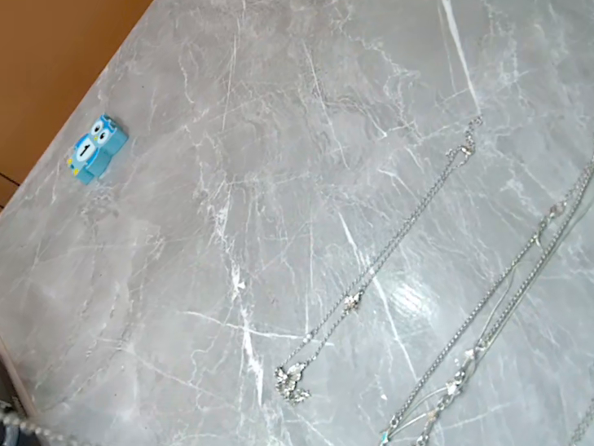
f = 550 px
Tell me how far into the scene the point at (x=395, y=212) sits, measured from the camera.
around 15.5 inches
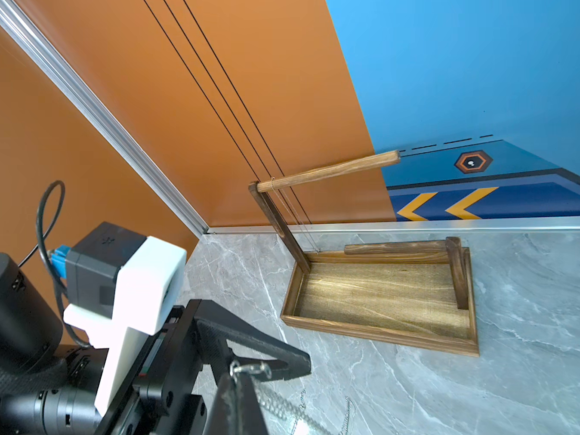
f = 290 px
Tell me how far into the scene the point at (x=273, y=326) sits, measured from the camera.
around 24.1 inches
